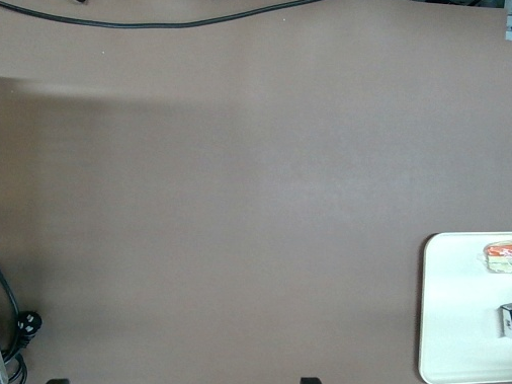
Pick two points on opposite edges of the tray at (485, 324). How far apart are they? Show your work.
Physical size ≈ 26.0 cm
Edge pixels: (485, 233), (485, 382)
Size in pixels = 382 − 233 = 149 px
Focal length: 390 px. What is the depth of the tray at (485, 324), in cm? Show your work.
Distance = focal length × physical size ÷ size in pixels = 390 × 26.0 ÷ 149 = 68.1 cm
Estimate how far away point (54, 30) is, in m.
0.537
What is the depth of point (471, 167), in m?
0.630
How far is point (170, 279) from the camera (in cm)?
59.6
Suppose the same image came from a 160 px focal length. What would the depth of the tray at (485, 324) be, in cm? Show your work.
Distance = focal length × physical size ÷ size in pixels = 160 × 26.0 ÷ 149 = 27.9 cm
